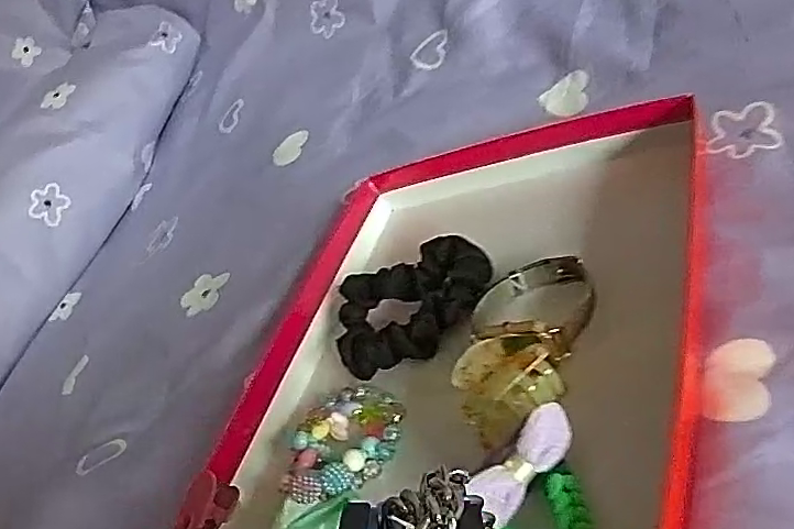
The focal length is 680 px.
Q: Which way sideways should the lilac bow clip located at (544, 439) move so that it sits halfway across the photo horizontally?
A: Left
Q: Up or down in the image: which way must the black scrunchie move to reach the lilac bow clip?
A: Down
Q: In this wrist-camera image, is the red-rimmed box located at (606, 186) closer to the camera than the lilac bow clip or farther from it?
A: Farther
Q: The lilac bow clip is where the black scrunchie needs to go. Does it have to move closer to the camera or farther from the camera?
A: Closer
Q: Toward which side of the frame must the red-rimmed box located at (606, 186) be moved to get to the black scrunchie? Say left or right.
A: Left
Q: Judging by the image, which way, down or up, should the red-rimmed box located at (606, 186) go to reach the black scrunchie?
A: Down
